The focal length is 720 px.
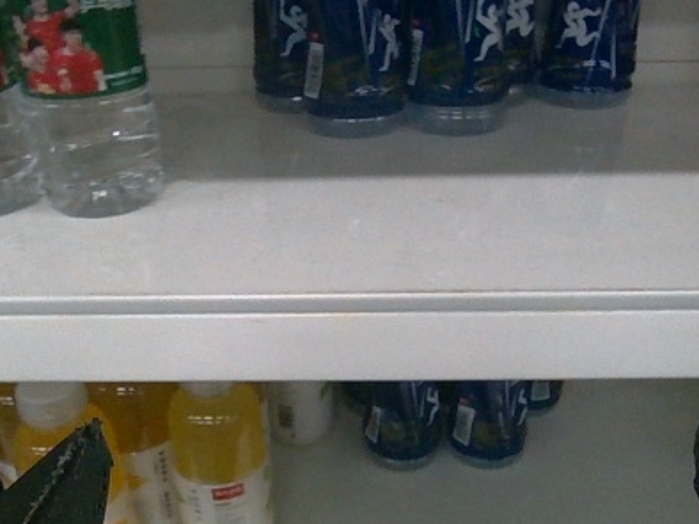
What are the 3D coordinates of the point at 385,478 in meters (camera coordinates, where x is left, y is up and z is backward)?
(-0.031, -0.187, -0.608)

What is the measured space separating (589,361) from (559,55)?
0.985 feet

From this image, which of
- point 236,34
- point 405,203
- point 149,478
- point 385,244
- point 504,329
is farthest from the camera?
point 236,34

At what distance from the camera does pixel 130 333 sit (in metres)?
0.294

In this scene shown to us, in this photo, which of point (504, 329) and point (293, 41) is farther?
point (293, 41)

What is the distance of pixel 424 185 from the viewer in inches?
16.09

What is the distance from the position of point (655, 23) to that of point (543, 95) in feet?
0.361

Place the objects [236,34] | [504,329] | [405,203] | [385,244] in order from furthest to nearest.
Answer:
1. [236,34]
2. [405,203]
3. [385,244]
4. [504,329]

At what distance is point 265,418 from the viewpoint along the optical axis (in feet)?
1.585

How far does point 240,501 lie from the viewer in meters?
0.474

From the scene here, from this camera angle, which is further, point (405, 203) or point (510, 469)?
point (510, 469)

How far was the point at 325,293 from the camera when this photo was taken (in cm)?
30.0

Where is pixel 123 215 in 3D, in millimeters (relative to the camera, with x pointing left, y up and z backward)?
(119, 24, -373)

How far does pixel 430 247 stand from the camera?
339mm

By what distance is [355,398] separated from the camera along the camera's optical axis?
666 mm

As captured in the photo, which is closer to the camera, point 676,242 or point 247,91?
point 676,242

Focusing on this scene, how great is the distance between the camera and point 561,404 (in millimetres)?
690

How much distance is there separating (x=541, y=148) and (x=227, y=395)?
0.256 metres

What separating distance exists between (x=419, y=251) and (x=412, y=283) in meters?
0.033

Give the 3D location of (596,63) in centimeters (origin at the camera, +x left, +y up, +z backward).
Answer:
(-17.7, 14.2, -52.0)

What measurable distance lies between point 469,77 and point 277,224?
0.609ft

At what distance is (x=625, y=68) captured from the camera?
0.528 m

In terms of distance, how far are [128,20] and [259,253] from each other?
127 millimetres
